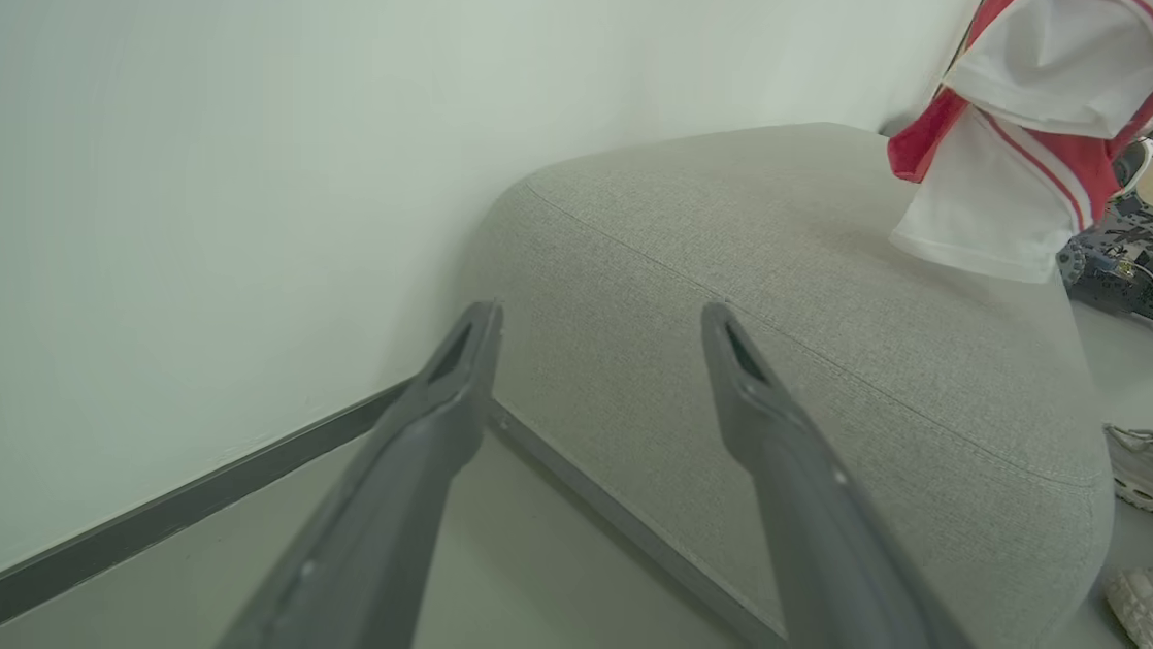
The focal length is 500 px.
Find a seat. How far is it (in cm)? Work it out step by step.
Location: (811, 268)
Opposite edges: (521, 180), (1093, 576)
Span in pixels = √((1093 − 521)² + (576 − 180)²) = 696 px
Physical span ≈ 50.7 cm
Distance = focal length × physical span ÷ span in pixels = 500 × 50.7 ÷ 696 = 36.4 cm
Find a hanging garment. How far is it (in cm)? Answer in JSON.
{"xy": [1047, 111], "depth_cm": 30.5}
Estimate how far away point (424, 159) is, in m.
0.453
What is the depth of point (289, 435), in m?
0.483
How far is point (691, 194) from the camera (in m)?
0.457
